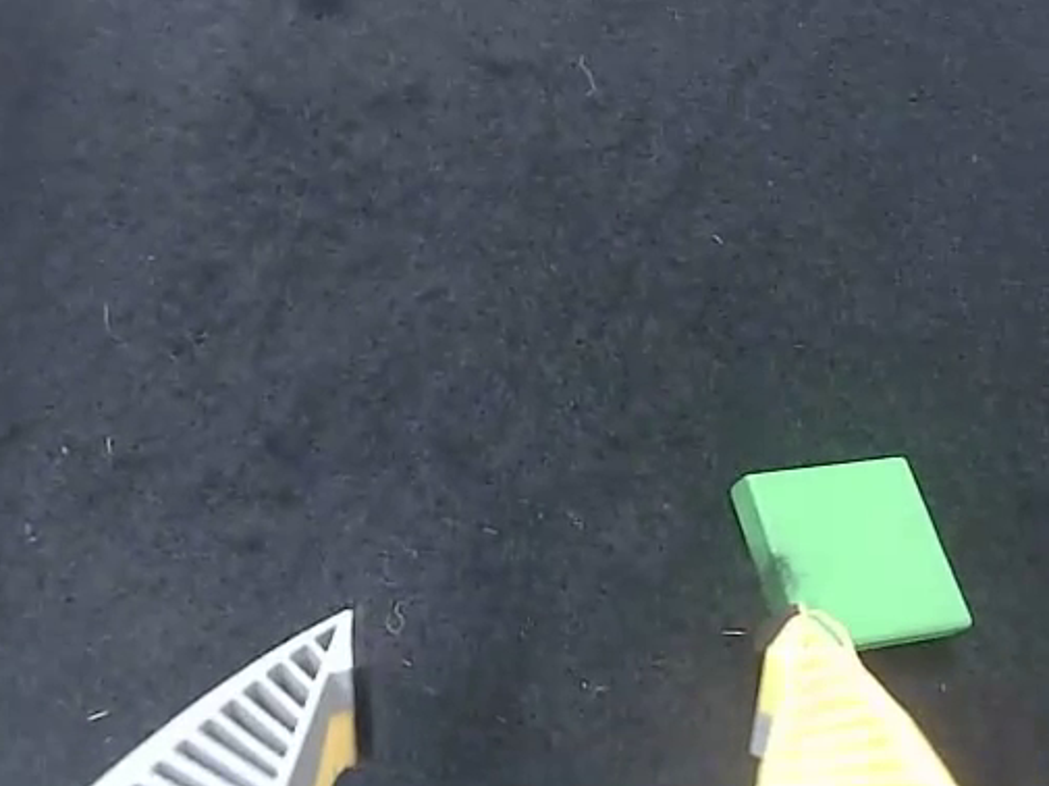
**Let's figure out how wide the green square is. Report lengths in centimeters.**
3.5

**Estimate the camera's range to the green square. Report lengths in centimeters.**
17.4

